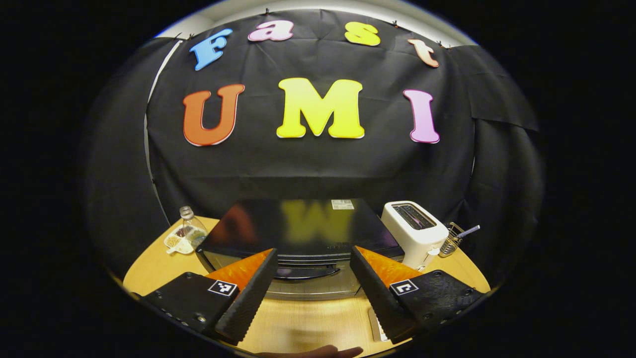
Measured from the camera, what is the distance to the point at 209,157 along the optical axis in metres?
0.55

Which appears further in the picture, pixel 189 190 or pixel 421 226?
pixel 189 190

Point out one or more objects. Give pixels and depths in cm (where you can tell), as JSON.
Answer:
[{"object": "white two-slot toaster", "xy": [415, 231], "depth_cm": 27.0}, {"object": "white divided dish", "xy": [179, 241]}, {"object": "light wooden counter", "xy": [298, 323]}, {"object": "clear plastic bottle", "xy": [191, 223]}, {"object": "small wire basket", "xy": [450, 241]}]

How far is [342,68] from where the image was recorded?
1.646ft

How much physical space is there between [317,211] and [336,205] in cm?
4.8

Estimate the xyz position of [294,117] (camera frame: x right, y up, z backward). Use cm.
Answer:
(-8.3, 28.3, -55.5)

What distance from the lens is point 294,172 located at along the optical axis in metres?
0.60

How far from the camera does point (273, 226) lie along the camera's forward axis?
250mm

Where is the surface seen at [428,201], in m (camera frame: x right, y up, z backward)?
(0.541, -0.102, -0.621)

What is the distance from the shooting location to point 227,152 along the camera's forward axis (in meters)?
0.56

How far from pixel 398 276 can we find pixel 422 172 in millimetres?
668

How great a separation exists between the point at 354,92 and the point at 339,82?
7.7 cm

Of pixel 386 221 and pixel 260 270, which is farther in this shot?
pixel 386 221

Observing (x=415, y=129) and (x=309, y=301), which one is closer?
(x=309, y=301)

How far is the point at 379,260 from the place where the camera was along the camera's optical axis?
10.6 cm

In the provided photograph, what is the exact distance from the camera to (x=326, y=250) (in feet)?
0.65

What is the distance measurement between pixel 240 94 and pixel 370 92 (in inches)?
21.14

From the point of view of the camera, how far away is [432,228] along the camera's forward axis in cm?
26.6
